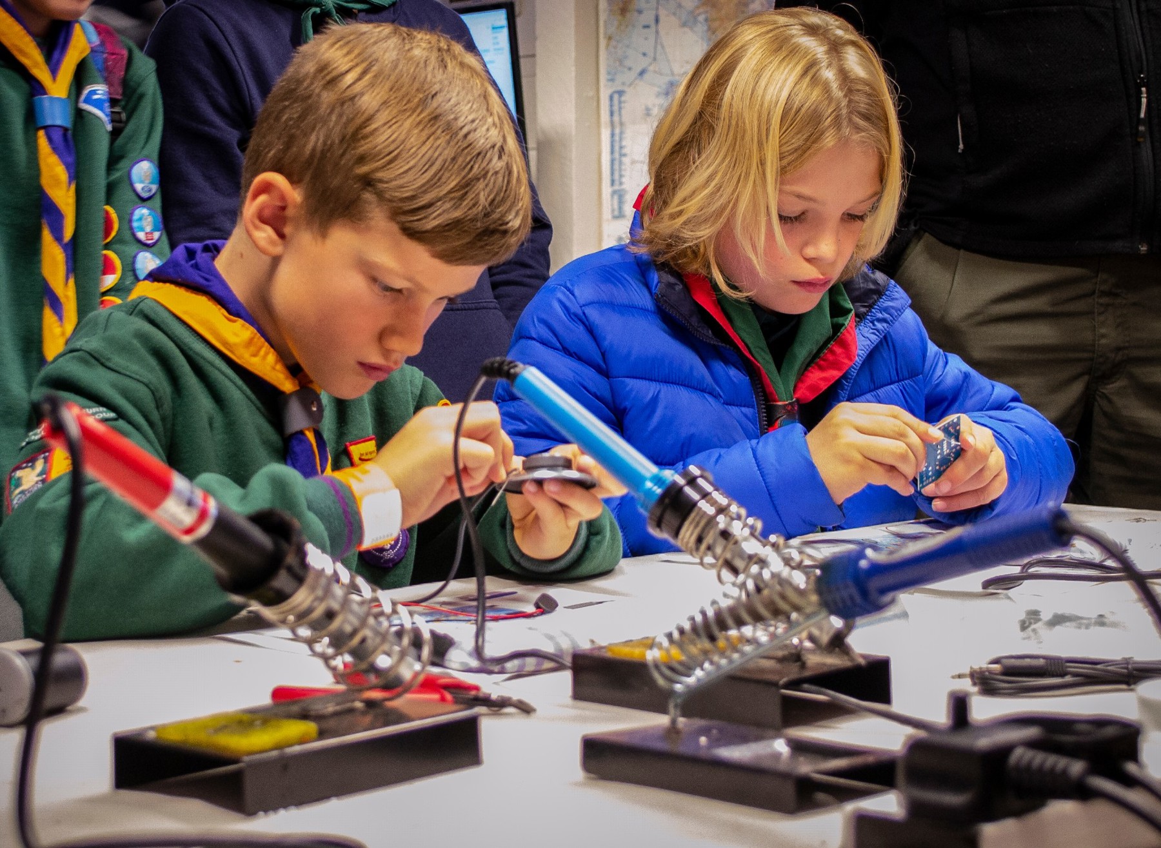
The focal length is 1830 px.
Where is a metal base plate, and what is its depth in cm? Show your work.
Pixel: (307, 763)
Endpoints: (116, 781), (478, 736)
Apparent span = √((478 - 116)² + (781 - 736)²) = 365 px
True span ≈ 14.9 cm
Depth = focal length · true span / apparent span = 1830 · 14.9 / 365 = 74.7 cm
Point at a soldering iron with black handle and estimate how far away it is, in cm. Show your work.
Pixel: (262, 564)
Endpoints: (46, 421), (423, 672)
Apparent span = √((423 - 46)² + (672 - 421)²) = 453 px
True span ≈ 17.4 cm
Depth = focal length · true span / apparent span = 1830 · 17.4 / 453 = 70.3 cm
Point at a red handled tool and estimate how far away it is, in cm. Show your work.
Pixel: (422, 692)
Endpoints: (273, 690), (535, 709)
Apparent span = √((535 - 273)² + (709 - 690)²) = 263 px
True span ≈ 12.3 cm
Depth = focal length · true span / apparent span = 1830 · 12.3 / 263 = 85.6 cm
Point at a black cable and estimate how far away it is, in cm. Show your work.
Pixel: (480, 552)
Endpoints: (473, 383), (507, 661)
Apparent span = √((507 - 473)² + (661 - 383)²) = 280 px
True span ≈ 15.2 cm
Depth = focal length · true span / apparent span = 1830 · 15.2 / 280 = 99.3 cm
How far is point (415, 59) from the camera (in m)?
1.212
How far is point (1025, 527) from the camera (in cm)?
65.1
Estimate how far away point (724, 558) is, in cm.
83.0
